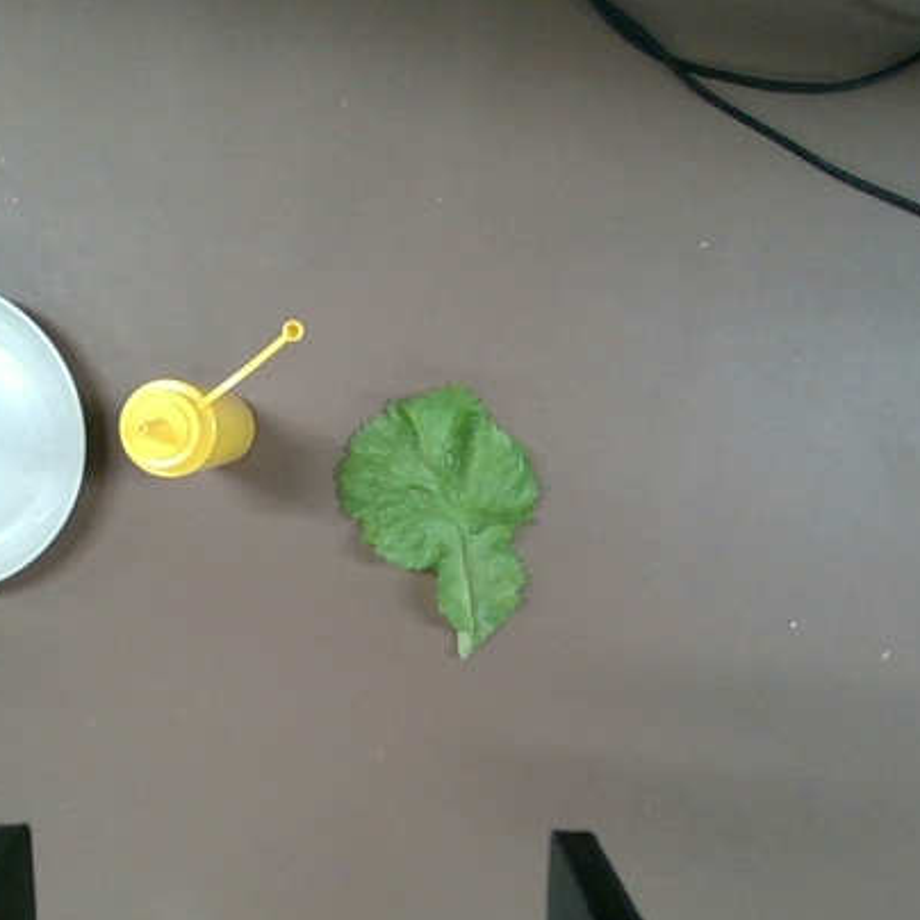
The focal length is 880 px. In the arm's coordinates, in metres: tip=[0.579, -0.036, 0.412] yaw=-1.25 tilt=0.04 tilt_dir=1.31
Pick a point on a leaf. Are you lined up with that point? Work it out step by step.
Leaf: pixel (438, 486)
Spot straight below the gripper: (354, 561)
Offset right in the image: about 0.053 m
Offset up in the image: about 0.050 m
Image right, in the arm's axes = (cos(yaw), sin(yaw)) = (cos(-1.25), sin(-1.25)) = (0.315, -0.949)
Image up, in the arm's axes = (-sin(yaw), cos(yaw)) = (0.949, 0.315)
Move = offset right * image right + offset up * image up = 0.053 * (0.315, -0.949) + 0.050 * (0.949, 0.315) = (0.064, -0.035) m
New position = tip + move = (0.579, -0.036) + (0.064, -0.035) = (0.643, -0.071) m
Length of the move = sqrt(0.064^2 + (-0.035)^2) = 0.073 m
Lined up (within 0.02 m)? 0.073 >= 0.02, so no
